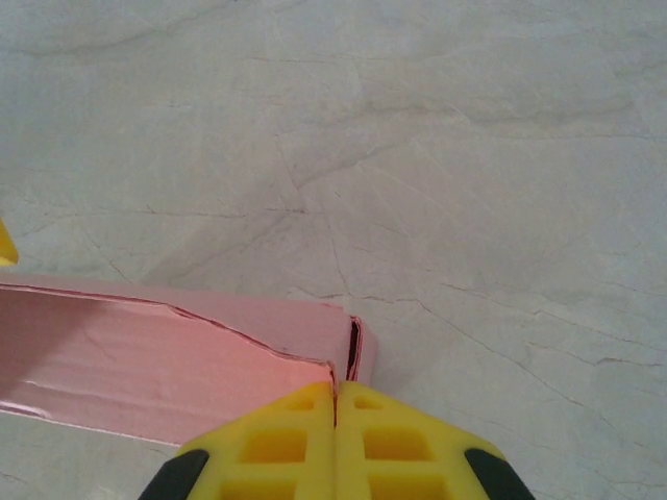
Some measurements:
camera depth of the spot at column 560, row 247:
22cm
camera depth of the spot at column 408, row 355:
21cm
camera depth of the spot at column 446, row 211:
23cm
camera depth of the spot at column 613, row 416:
19cm
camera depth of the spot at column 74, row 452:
21cm
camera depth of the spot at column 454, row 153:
24cm
